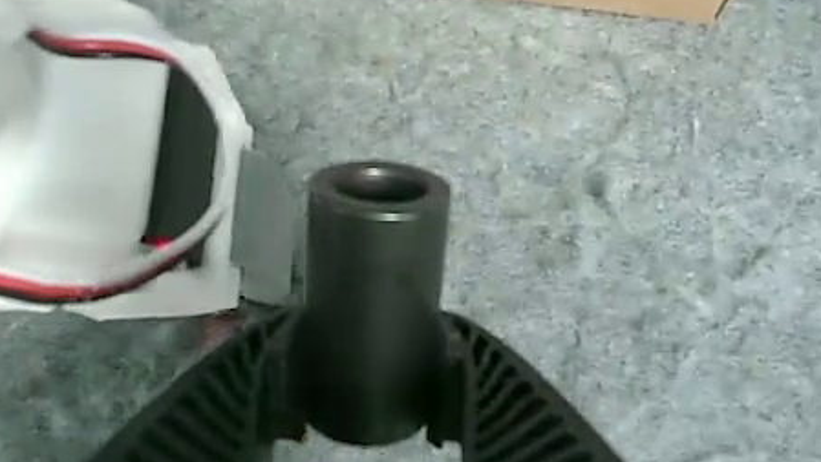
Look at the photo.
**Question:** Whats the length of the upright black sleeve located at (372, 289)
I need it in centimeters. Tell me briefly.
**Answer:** Lengthwise, the upright black sleeve located at (372, 289) comes in at around 3.6 centimeters.

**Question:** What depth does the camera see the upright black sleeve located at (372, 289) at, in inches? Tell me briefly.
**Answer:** The camera is separated from the upright black sleeve located at (372, 289) by 3.8 inches.

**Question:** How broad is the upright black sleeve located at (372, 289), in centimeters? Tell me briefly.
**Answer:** The physical width of the upright black sleeve located at (372, 289) comes out to 1.7 centimeters.

